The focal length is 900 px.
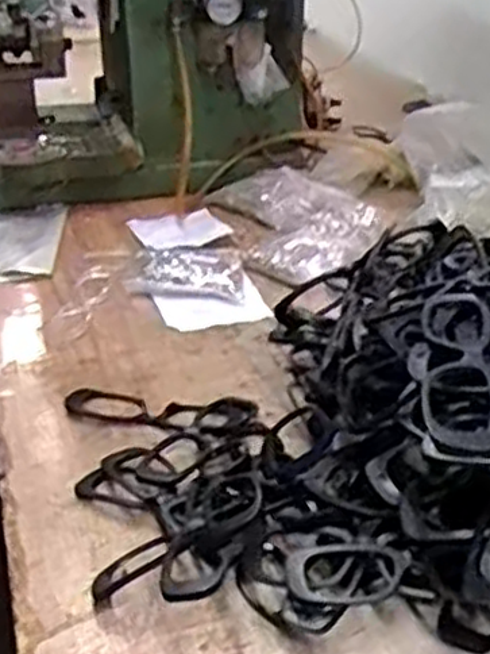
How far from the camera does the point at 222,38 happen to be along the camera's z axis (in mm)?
1161

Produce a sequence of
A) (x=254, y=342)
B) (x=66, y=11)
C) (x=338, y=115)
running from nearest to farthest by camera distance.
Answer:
(x=254, y=342)
(x=338, y=115)
(x=66, y=11)

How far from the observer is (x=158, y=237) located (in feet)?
3.778

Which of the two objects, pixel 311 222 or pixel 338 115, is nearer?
pixel 311 222

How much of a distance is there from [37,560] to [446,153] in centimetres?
91.6

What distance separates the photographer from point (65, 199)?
4.243 feet

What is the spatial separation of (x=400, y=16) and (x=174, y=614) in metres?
1.293

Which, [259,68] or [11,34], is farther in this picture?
[11,34]

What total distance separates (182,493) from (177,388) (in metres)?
0.193

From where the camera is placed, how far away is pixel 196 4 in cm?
111.9

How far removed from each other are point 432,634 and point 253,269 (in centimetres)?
57.3

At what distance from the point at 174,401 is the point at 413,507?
30.7cm

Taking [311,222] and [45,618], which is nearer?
[45,618]

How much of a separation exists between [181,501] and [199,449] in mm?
90

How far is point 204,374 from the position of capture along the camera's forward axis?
894mm

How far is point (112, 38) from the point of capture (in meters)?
1.293

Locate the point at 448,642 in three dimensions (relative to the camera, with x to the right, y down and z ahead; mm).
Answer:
(130, 200, 584)

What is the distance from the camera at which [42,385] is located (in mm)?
870

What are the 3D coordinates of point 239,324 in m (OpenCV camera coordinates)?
(-0.006, -0.003, 0.979)

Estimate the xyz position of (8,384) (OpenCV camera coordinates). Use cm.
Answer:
(-22.9, 5.5, 87.5)

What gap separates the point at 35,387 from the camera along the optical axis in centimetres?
87.0

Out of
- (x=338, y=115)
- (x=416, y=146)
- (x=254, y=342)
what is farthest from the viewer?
(x=338, y=115)

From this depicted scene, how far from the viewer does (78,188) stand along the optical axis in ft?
4.210
